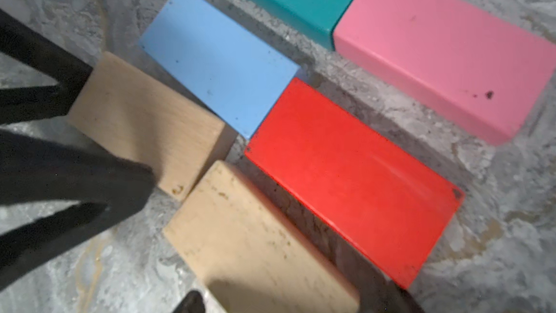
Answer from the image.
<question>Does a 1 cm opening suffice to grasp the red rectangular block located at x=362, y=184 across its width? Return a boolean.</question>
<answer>False</answer>
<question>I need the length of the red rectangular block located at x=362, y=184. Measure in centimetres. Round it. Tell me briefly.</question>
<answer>Roughly 6 cm at its longest.</answer>
